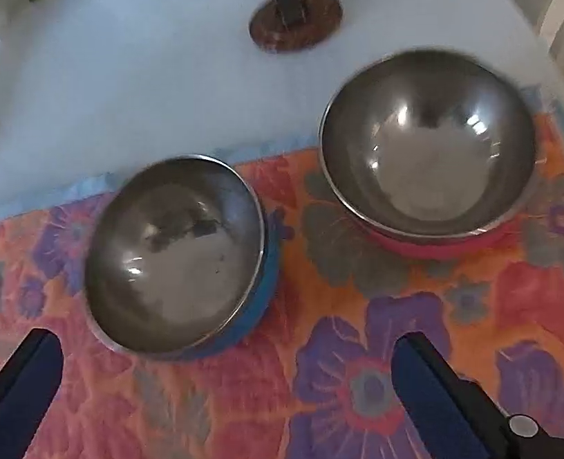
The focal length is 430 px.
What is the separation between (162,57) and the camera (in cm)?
42.1

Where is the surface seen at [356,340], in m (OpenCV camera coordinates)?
(0.044, 0.063, 0.237)

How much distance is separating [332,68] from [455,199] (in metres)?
0.172

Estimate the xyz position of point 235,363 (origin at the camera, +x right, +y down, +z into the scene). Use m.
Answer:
(-0.027, 0.083, 0.254)

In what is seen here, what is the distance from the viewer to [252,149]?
32.2 cm

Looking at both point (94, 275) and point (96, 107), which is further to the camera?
point (96, 107)

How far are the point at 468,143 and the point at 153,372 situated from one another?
24.4 centimetres

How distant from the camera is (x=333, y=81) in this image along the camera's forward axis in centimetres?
33.1

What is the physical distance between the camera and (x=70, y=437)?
0.862 feet

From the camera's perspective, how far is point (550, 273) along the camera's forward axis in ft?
0.698

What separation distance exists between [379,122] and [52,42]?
1.822 feet

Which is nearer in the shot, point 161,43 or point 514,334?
point 514,334

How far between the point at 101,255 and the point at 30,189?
23.0 cm

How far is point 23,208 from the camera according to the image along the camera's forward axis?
1.274 feet

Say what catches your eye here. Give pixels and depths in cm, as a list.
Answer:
- pink-shelled bowl (428, 145): 23.7 cm
- blue-shelled bowl (175, 256): 26.2 cm
- white table (148, 38): 44.8 cm
- floral mat (286, 453): 22.2 cm

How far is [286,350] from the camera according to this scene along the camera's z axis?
247 millimetres

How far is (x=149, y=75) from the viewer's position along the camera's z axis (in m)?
0.414

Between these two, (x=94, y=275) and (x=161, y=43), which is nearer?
(x=94, y=275)
